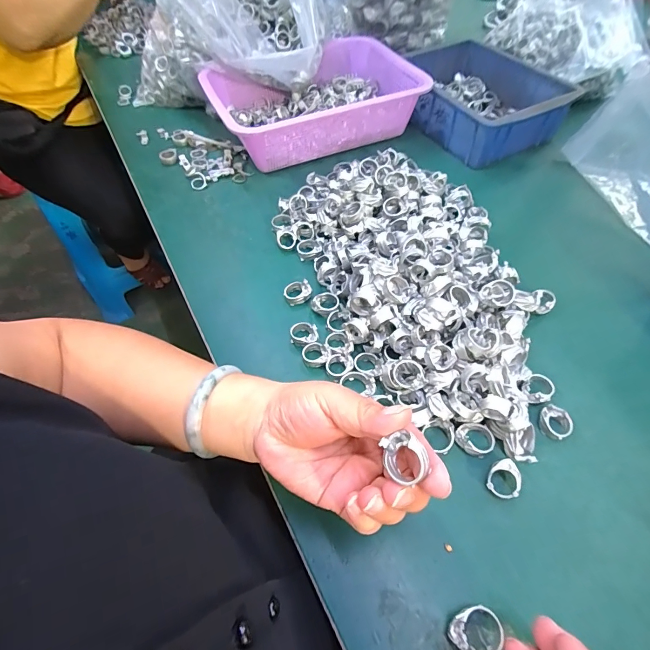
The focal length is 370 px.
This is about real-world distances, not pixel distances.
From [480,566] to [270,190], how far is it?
476 mm

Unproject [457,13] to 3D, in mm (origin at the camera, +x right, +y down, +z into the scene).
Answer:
(346, -817, 964)

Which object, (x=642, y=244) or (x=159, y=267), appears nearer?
(x=642, y=244)

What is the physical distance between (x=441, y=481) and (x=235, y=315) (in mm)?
279

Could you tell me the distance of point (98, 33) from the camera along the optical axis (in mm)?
821

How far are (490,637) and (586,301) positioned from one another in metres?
0.326

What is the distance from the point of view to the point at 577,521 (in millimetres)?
273

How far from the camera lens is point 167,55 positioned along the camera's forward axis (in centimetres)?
58.1

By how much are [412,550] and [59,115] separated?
107.3 cm

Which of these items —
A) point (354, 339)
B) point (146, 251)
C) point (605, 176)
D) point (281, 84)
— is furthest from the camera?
point (146, 251)

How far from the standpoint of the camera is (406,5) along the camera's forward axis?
1.975ft

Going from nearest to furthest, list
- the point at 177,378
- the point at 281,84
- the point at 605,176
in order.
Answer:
the point at 177,378, the point at 605,176, the point at 281,84

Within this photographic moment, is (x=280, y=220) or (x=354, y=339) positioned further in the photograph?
(x=280, y=220)

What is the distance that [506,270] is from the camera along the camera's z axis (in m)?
0.375

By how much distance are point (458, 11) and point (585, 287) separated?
95.7cm

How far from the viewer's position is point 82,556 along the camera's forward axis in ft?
0.496

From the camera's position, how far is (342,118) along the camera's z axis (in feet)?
1.769

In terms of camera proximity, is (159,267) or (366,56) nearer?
(366,56)

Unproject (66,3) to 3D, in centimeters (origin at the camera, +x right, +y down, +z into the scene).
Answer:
(-45.1, -56.0, 64.2)

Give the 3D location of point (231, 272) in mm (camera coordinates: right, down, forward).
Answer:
(-109, -61, 431)

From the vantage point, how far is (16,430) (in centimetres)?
17.9

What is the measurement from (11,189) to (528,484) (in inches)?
86.28

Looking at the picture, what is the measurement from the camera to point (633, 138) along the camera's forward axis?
18.74 inches
